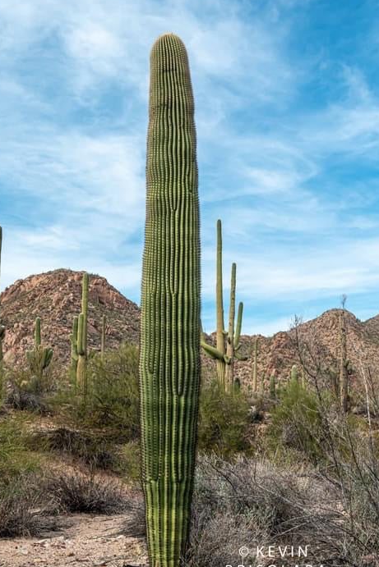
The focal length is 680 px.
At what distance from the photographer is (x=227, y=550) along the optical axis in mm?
6369

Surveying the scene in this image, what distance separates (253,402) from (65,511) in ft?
31.8

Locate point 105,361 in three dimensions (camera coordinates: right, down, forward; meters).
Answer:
(-2.27, 2.11, 18.44)

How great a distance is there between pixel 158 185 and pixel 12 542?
489 centimetres

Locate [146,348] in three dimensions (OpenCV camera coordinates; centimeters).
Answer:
(-40, 61, 637)

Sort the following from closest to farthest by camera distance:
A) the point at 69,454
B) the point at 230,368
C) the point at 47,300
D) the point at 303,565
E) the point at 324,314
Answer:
the point at 303,565 → the point at 69,454 → the point at 230,368 → the point at 324,314 → the point at 47,300

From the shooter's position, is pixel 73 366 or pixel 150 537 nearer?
pixel 150 537

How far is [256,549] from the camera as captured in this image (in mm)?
6618

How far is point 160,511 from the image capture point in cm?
623

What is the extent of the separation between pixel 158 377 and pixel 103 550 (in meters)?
2.92

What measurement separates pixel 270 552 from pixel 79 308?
38.2m

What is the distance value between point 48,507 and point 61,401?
721 cm

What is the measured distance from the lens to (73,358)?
69.7ft

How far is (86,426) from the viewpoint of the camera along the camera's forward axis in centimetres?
1691

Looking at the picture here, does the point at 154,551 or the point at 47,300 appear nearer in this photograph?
the point at 154,551

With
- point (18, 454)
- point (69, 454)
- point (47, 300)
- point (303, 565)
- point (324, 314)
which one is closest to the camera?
point (303, 565)

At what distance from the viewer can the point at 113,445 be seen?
16.4m

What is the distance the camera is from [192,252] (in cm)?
667

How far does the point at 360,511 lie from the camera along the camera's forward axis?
5.93 metres

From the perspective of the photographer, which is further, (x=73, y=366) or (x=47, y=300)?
(x=47, y=300)

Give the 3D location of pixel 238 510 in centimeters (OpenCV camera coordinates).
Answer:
(56, 257, 771)

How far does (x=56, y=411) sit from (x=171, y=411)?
40.7ft

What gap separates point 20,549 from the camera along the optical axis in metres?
8.06
